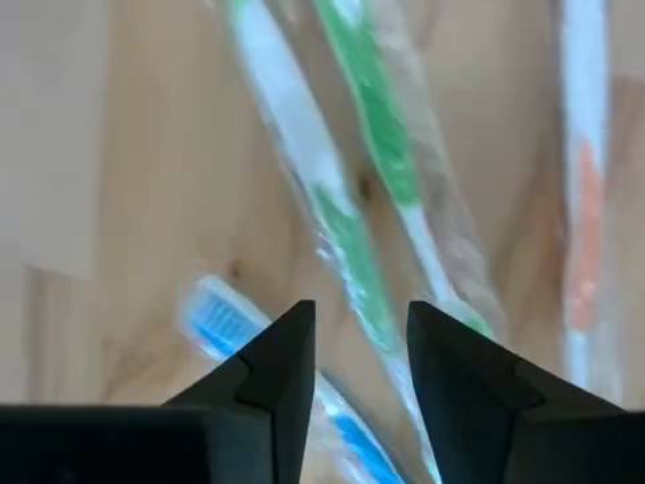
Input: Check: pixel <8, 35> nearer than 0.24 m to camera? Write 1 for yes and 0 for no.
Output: 1
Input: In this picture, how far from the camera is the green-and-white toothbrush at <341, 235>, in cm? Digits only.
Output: 13.4
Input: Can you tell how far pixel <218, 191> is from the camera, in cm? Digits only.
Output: 13.0
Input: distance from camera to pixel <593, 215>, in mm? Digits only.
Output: 131
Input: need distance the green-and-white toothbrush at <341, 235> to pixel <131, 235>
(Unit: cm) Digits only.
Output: 6.5
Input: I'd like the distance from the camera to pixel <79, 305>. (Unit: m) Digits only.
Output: 0.139
